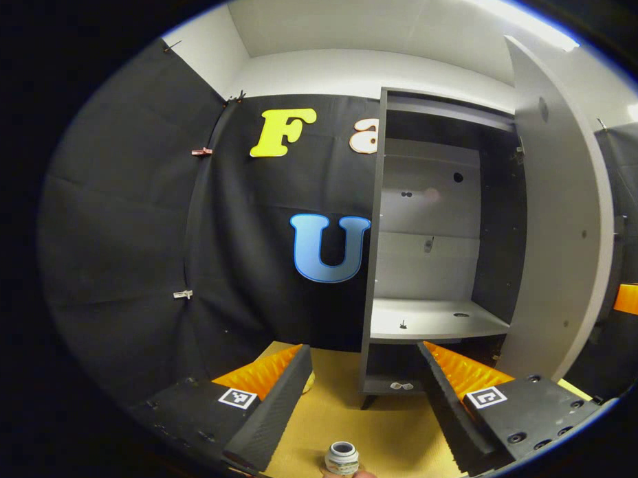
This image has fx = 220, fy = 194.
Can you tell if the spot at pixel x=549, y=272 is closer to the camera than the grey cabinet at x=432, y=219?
yes

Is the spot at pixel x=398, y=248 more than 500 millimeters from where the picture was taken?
yes

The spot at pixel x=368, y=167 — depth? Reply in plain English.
Estimated at 850 millimeters.

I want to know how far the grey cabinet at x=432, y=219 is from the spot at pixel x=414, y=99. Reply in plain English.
The distance is about 418 millimeters.

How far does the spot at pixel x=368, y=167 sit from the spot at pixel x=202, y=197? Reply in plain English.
It comes to 756 millimeters.

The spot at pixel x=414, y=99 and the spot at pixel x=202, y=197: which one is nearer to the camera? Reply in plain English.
the spot at pixel x=414, y=99

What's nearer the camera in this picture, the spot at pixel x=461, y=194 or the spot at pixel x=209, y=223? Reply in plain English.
The spot at pixel x=461, y=194 is in front.

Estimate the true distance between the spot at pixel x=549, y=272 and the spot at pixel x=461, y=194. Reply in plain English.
It's about 448 millimeters.

